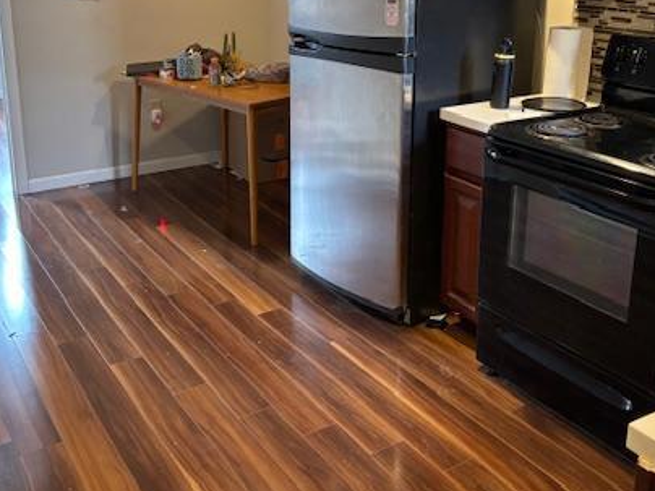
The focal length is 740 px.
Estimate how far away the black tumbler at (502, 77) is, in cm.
267.0
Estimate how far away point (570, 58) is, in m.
2.762
